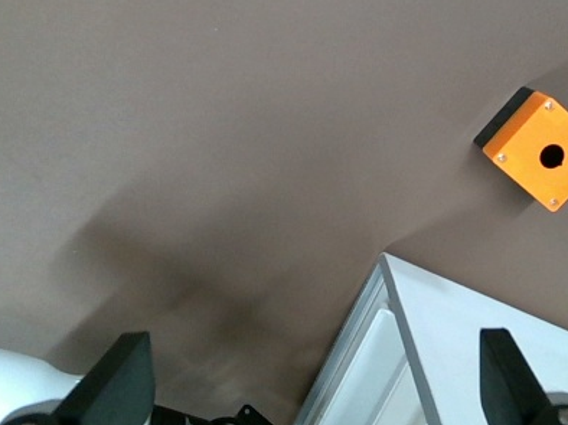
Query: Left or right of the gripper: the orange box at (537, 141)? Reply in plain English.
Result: Right, no doubt.
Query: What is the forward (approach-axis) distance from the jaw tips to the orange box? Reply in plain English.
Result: Estimated 307 mm.
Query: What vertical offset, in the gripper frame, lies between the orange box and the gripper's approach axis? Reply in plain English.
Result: I'd say 21 mm up.
